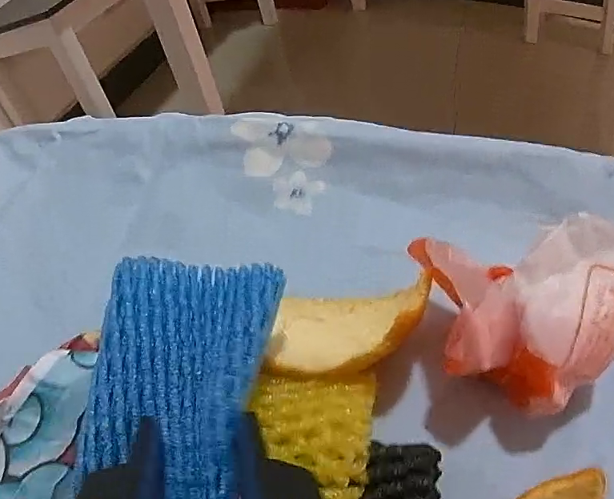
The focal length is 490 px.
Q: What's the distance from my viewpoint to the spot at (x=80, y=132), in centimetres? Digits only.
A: 25.9
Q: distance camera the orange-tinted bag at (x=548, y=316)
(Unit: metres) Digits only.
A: 0.123
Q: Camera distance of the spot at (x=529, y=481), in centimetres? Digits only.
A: 12.7
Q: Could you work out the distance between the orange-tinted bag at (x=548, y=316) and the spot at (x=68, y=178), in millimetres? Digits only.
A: 235
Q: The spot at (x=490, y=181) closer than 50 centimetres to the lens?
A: yep
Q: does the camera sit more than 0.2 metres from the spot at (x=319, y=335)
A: nope
